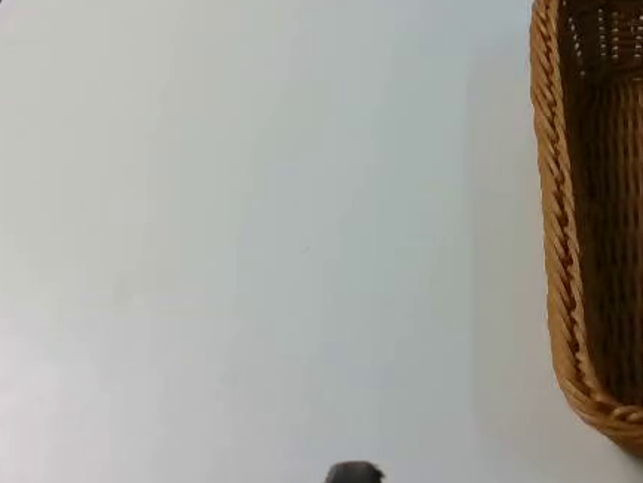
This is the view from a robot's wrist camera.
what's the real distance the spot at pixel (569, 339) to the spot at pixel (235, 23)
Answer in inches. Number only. 14.2
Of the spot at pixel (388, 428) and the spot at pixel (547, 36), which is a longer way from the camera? spot at pixel (547, 36)
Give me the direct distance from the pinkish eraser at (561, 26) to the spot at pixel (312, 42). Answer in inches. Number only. no pinkish eraser visible
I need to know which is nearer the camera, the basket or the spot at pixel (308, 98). basket
